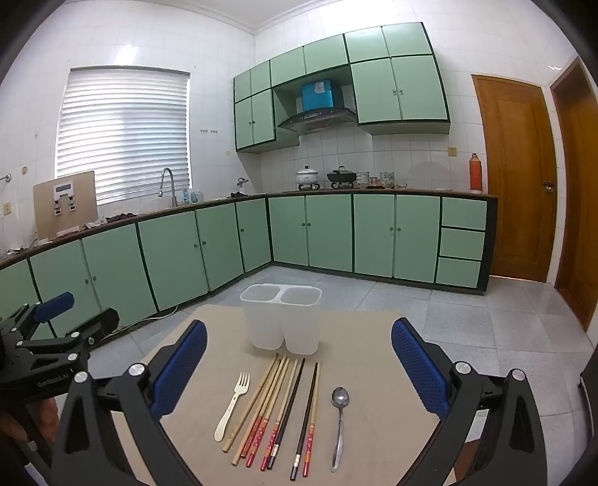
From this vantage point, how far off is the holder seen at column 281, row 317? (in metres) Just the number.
0.42

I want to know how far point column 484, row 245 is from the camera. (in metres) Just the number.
1.30

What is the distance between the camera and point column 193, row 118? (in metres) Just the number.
2.00

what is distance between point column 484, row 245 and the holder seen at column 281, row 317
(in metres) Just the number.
1.69

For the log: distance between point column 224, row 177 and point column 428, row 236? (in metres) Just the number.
2.23

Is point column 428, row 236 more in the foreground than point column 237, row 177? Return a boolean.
True

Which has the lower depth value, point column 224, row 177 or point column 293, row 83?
point column 293, row 83

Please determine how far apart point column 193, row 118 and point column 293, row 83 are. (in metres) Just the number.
1.16

